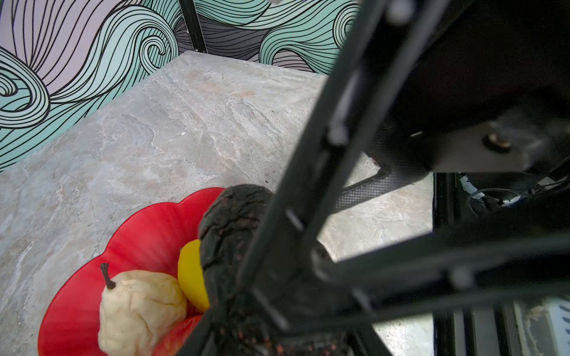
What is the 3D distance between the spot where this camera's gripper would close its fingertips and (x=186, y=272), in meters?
0.14

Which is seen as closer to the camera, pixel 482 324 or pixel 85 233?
pixel 482 324

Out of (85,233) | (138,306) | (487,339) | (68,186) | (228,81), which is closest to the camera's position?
(138,306)

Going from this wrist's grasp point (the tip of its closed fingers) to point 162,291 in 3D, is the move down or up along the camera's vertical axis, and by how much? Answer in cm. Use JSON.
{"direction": "down", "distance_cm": 4.0}

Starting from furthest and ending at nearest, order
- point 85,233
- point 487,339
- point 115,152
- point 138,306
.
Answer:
point 115,152, point 85,233, point 487,339, point 138,306

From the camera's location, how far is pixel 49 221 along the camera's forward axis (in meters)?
0.30

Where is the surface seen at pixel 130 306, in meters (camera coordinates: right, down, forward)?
(-0.119, 0.093, 0.157)

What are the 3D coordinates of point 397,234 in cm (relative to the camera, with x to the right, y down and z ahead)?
(15.2, 6.5, 26.0)

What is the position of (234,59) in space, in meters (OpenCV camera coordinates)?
(-0.136, -0.334, 0.582)

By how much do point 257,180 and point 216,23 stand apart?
21.98 inches

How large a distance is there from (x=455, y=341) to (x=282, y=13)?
2.215 ft

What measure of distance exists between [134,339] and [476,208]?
1.323 ft

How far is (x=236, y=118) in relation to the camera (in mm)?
422

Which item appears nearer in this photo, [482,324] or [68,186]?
[482,324]

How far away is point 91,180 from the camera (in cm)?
34.2

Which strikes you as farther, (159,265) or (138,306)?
(159,265)

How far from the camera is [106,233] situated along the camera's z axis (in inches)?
11.18

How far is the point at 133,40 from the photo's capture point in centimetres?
51.9

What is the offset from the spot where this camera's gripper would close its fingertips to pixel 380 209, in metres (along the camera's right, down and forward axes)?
(0.140, -0.013, 0.188)

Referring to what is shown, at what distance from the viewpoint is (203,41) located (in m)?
0.66

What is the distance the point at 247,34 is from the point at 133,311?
2.197 feet

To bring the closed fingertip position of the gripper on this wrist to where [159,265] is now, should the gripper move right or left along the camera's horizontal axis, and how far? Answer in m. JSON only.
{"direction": "left", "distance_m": 0.147}

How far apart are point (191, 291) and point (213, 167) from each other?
0.653ft

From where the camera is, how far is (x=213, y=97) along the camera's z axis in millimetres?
473

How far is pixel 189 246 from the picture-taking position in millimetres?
209

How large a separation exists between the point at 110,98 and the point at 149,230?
17.94 inches

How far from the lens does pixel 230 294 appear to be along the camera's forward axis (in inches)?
2.43
